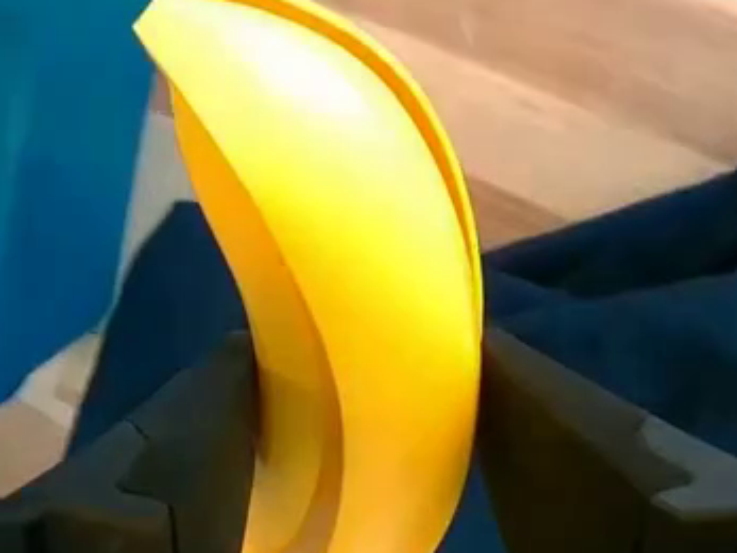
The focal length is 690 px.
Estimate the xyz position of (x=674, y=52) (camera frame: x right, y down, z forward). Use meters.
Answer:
(0.073, -0.054, 0.169)

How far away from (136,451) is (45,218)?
3.73 inches

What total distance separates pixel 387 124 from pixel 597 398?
4.0 centimetres

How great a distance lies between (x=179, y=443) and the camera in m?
0.07

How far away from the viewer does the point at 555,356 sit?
15.4 cm

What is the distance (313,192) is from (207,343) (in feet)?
0.32

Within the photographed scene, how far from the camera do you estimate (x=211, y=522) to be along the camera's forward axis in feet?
0.24

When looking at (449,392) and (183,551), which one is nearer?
(183,551)

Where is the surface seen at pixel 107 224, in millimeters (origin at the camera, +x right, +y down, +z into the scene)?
(-70, -14, 178)

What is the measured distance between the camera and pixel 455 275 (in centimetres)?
8.9

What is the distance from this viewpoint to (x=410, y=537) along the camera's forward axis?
3.97 inches

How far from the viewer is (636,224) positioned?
0.543ft

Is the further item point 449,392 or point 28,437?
point 28,437

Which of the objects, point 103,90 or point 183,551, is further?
point 103,90

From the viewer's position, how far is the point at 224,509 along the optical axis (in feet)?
0.26

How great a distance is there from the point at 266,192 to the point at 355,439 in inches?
1.33

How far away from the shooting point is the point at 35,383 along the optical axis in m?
0.20
